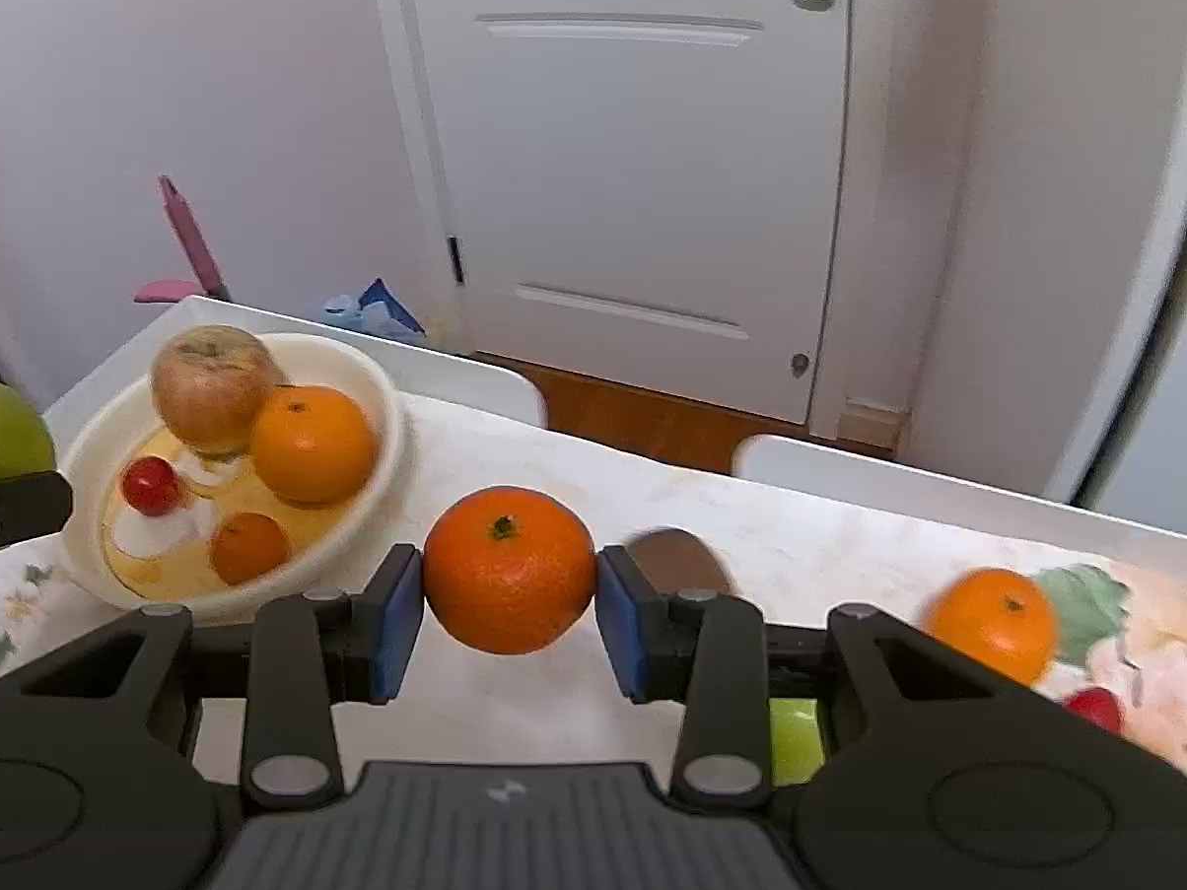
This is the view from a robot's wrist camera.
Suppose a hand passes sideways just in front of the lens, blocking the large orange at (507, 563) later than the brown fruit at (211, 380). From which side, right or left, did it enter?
left
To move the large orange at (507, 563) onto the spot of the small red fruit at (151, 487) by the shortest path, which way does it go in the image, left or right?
left
